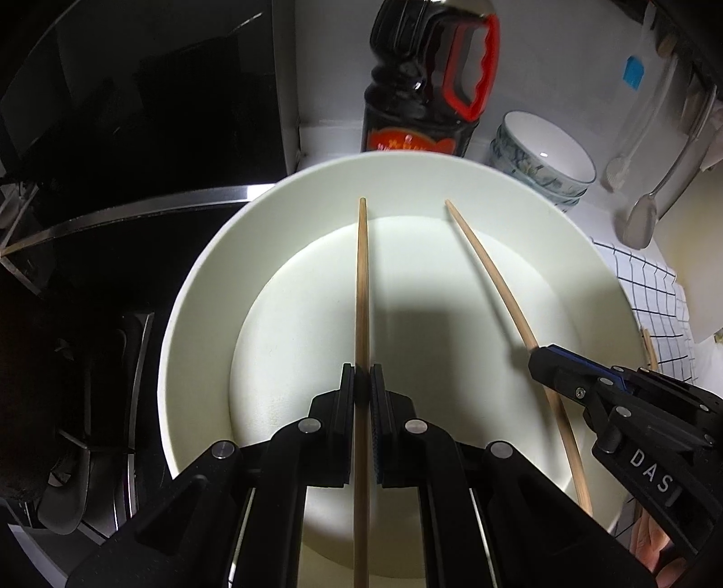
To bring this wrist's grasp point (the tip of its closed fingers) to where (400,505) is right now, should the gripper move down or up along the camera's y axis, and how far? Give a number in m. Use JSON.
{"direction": "down", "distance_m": 0.079}

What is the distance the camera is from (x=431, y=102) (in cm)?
16.3

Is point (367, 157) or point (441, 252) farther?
point (441, 252)

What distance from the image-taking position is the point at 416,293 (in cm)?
18.6

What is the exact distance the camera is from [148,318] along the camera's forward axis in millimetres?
187

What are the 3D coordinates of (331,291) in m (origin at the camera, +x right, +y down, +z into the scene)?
(-0.020, -0.007, 0.182)

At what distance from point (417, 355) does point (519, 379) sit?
76 millimetres

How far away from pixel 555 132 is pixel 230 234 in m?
0.339

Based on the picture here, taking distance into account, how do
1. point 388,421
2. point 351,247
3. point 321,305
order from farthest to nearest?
point 351,247 > point 321,305 > point 388,421

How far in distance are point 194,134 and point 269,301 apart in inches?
7.06

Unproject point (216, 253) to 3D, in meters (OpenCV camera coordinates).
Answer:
(-0.075, -0.025, 0.127)

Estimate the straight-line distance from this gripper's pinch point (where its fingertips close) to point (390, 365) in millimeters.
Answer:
36

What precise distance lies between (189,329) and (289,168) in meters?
0.200

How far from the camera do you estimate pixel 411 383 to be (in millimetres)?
158

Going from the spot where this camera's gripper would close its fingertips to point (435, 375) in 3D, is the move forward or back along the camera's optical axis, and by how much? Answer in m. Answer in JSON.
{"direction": "forward", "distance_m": 0.031}

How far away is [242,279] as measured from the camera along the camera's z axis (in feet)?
0.503

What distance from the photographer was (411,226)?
0.213 meters

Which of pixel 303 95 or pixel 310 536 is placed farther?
pixel 303 95

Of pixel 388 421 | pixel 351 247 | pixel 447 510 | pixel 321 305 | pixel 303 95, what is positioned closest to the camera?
pixel 447 510

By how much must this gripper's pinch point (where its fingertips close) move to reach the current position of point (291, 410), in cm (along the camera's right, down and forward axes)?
(-3.9, 2.6, 1.5)

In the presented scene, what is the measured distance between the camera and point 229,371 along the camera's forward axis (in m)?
0.150

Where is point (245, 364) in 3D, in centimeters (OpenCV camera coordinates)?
(-7.0, 3.8, 15.4)

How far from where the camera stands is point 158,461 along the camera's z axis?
0.138 meters

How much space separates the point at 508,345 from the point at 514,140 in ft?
0.604

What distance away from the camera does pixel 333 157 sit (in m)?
0.286

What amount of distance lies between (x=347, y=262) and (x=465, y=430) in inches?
5.36

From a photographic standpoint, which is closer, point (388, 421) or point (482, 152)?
point (388, 421)
